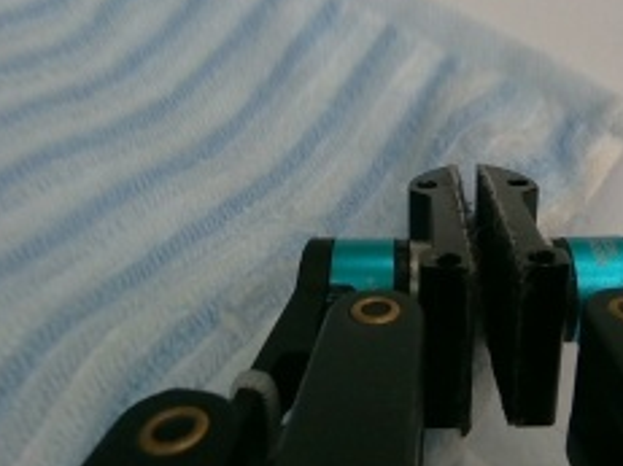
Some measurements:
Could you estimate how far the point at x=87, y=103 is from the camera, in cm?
15.8 cm

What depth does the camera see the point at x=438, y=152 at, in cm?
13.3 cm

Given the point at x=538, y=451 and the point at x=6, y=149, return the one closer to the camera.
the point at x=538, y=451

